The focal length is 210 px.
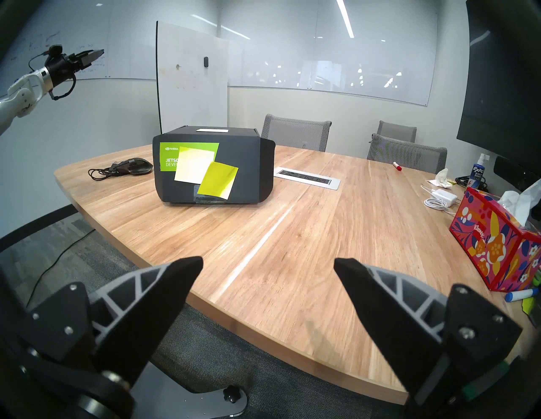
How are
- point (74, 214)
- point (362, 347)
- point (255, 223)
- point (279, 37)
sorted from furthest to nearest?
point (279, 37) > point (74, 214) > point (255, 223) > point (362, 347)

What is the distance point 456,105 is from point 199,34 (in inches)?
124.57

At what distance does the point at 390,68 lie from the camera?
2153mm

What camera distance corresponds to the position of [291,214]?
47.2cm

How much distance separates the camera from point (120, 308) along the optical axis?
0.199ft

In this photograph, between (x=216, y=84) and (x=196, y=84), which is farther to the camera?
(x=216, y=84)

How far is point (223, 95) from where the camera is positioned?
2.931m

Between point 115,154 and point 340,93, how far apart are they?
8.567ft

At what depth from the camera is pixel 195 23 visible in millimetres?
2406

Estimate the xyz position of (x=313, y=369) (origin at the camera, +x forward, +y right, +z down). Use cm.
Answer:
(19.8, 5.0, 17.9)

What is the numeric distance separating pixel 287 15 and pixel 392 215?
316.5 centimetres

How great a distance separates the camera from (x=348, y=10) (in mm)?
2070

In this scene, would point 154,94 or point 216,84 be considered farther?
point 216,84

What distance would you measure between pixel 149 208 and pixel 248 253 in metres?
0.270

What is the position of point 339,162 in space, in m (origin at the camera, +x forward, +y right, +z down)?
(0.977, 0.346, -0.199)

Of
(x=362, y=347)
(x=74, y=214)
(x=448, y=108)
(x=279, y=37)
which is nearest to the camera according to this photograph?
(x=362, y=347)

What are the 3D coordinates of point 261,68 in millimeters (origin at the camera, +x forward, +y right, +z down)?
(2817, -87, -1965)

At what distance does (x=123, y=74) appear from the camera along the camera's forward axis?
1832 millimetres

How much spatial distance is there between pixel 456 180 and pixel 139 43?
9.894 feet

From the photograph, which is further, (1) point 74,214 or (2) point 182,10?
(2) point 182,10

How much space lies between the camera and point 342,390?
0.712 meters

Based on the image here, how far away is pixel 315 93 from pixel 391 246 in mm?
2778

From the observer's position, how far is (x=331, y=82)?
2.506 meters
